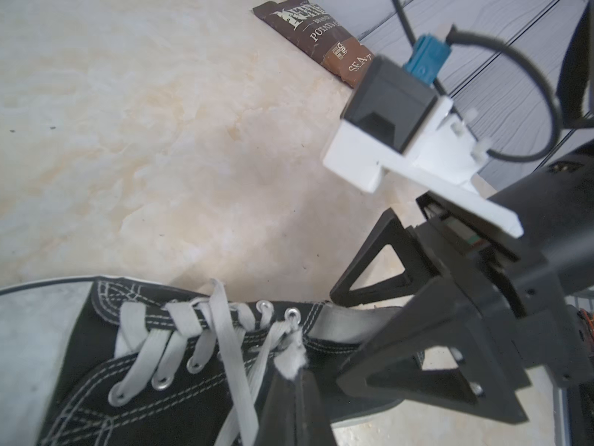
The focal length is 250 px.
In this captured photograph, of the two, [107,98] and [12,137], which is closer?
[12,137]

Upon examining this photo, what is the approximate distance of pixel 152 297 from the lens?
0.123 m

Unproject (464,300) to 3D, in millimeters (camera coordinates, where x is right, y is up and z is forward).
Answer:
(58, -26, 89)

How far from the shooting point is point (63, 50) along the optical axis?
0.225m

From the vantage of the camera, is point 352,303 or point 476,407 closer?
point 476,407

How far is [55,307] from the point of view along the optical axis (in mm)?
132

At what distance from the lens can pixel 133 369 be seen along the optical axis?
0.104 m

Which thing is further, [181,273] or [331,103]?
[331,103]

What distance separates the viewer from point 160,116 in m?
0.234

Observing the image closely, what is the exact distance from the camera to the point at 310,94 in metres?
0.366

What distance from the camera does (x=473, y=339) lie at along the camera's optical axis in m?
0.087

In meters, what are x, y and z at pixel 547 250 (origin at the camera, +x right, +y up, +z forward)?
(0.101, -0.010, 0.105)

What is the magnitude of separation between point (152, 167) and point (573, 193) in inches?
9.92

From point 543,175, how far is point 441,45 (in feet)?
0.235

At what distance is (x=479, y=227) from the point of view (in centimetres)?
11.1

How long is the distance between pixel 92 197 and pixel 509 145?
61.9 centimetres

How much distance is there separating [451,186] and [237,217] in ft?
0.515
